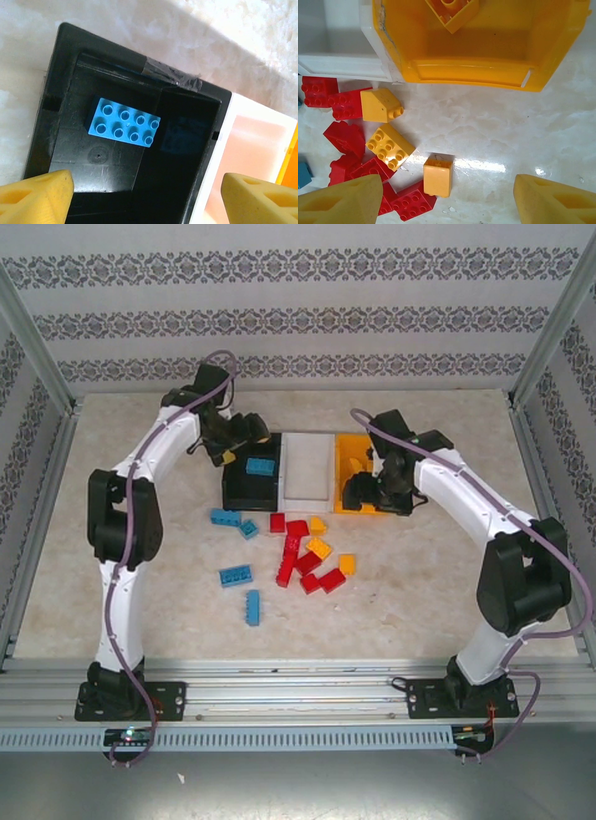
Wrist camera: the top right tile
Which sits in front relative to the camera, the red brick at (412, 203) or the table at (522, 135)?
Going with the table.

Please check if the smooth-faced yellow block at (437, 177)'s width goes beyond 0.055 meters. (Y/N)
N

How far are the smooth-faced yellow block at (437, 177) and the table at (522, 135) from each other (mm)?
104 millimeters

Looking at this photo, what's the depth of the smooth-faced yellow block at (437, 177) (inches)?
Looks like 8.2 inches.

